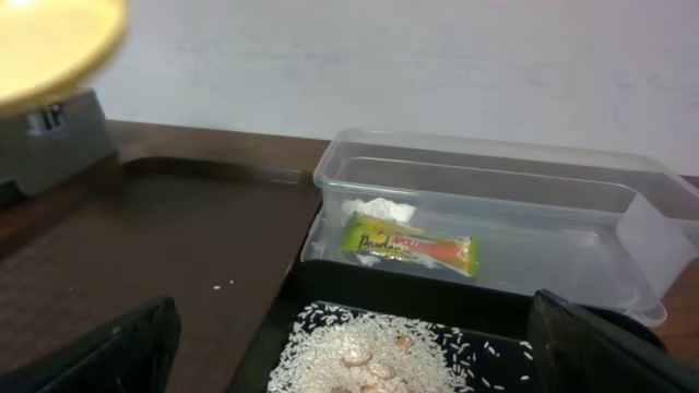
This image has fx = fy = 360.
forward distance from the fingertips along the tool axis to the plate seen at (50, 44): 10.6 inches
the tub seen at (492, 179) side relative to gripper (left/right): Right
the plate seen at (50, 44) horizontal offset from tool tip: Left by 10.5 inches
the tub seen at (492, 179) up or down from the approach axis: Down
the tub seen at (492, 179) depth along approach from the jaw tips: 11.4 inches
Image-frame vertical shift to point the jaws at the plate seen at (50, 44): Up
